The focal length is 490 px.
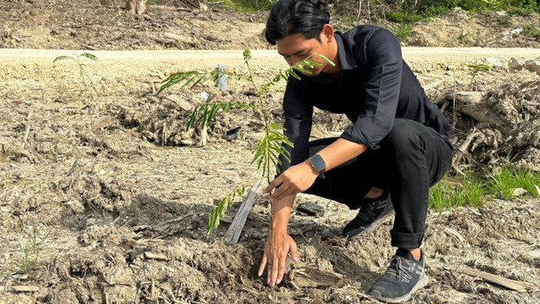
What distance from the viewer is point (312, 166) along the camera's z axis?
2.26 meters

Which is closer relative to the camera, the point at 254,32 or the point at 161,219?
the point at 161,219

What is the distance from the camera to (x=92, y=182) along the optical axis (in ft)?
13.5

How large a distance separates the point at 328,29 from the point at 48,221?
2471 millimetres

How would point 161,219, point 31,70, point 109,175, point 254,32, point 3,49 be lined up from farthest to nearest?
point 254,32, point 3,49, point 31,70, point 109,175, point 161,219

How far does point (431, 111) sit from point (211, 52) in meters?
8.14

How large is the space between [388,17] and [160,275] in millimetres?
12922

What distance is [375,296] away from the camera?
260 centimetres

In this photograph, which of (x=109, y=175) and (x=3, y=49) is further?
(x=3, y=49)

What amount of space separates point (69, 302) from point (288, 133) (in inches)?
58.4

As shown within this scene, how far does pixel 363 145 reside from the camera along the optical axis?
2353 millimetres

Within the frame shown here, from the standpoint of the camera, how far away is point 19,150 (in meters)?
4.88

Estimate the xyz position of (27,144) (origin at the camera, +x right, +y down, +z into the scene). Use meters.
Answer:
(-2.51, -0.07, 5.07)

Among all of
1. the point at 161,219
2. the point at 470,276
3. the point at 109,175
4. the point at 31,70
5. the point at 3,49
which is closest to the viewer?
the point at 470,276

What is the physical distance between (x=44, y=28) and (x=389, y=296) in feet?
35.8

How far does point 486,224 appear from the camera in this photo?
340 cm

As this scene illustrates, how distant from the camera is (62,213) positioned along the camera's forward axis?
3.72 m

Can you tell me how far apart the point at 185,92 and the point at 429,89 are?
319 centimetres

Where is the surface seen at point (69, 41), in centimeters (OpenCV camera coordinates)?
(-446, -246, 1093)

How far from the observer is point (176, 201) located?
12.8 feet

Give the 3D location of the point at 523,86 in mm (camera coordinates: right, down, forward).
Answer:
(2641, -678, 5068)

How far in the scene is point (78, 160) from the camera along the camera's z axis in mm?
4826
